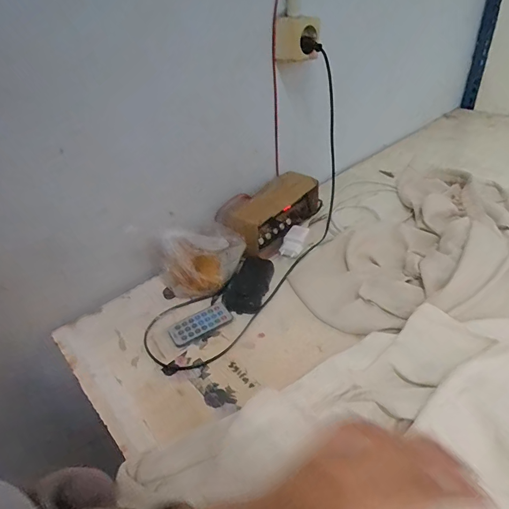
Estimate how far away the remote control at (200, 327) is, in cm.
50.6
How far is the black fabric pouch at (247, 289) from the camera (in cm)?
55.5
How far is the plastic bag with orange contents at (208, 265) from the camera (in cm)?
55.5
